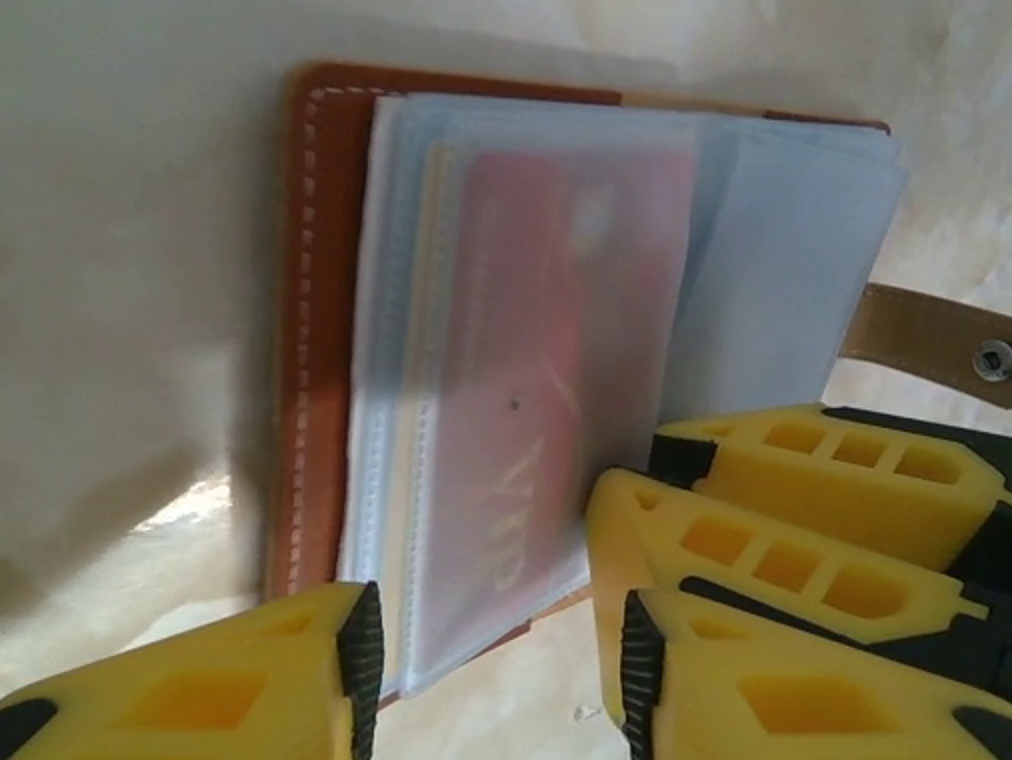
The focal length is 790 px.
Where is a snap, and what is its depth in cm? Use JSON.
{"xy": [941, 345], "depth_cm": 18.8}
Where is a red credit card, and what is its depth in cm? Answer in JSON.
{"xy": [551, 311], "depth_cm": 12.2}
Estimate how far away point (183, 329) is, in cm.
9.4
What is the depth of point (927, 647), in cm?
9.6
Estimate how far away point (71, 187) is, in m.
0.081
